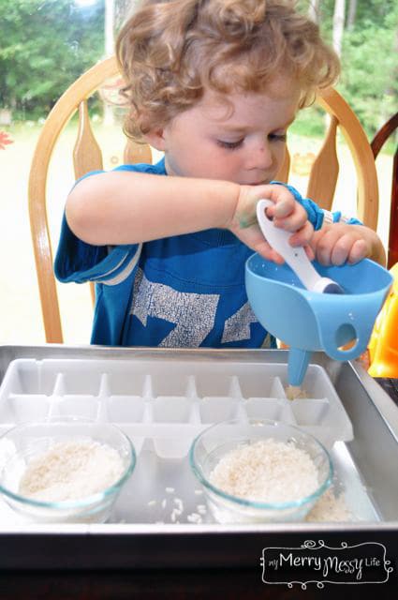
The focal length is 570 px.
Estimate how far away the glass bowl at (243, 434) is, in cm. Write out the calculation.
Endpoints: (191, 469), (332, 469)
Actual size ~ 14.2 cm
Size in the image = 332 - 191 = 141 px
Distance from the camera = focal length * actual size / size in the image = 570 * 14.2 / 141 = 57.4 cm
